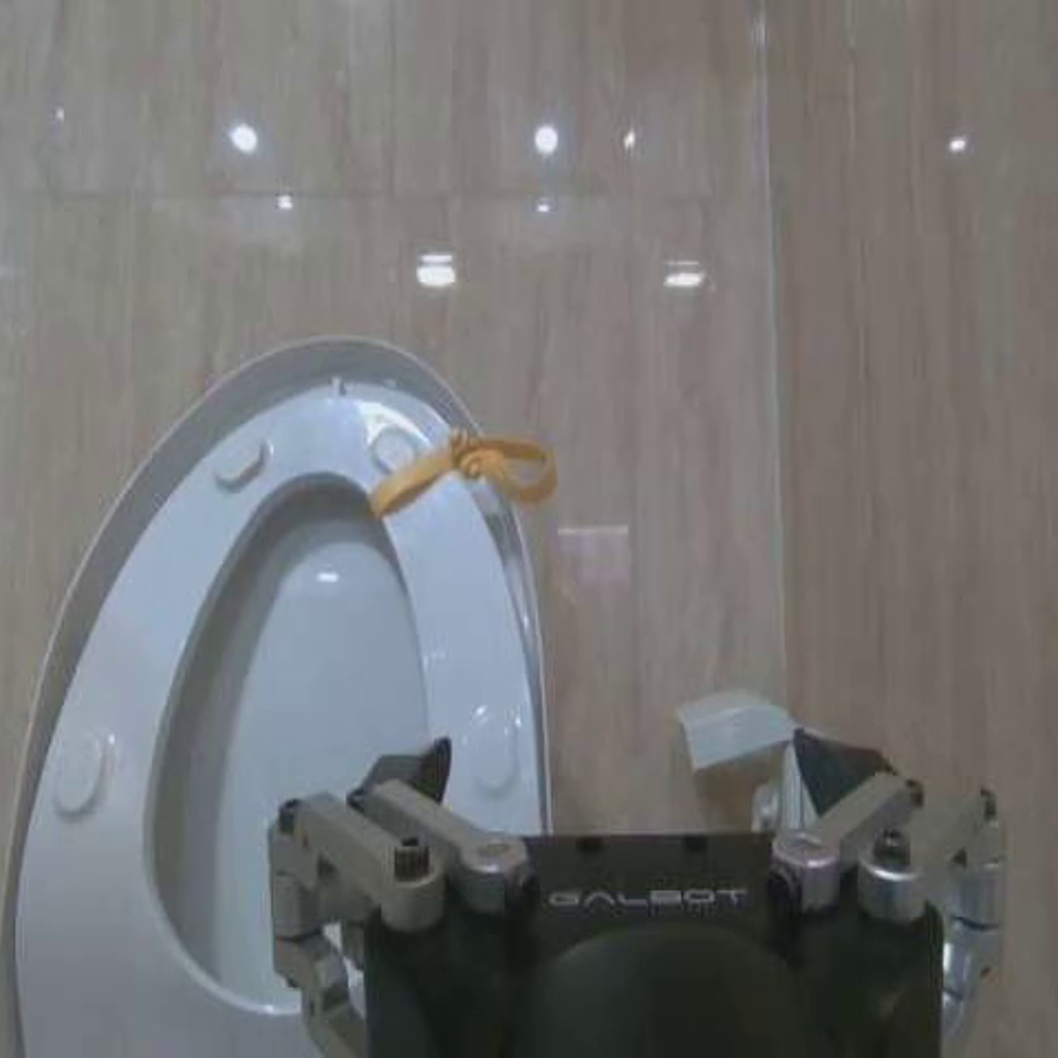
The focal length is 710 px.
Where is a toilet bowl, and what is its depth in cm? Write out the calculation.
Location: (263, 638)
Opposite edges: (40, 698), (541, 698)
Span in the image = 541 - 40 = 501 px
Actual span ~ 40.6 cm
Depth = focal length * actual span / span in the image = 710 * 40.6 / 501 = 57.5 cm
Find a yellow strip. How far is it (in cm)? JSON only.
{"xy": [483, 457], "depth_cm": 59.3}
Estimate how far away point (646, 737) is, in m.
0.91
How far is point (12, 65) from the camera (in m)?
0.92
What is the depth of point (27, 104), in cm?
91.3
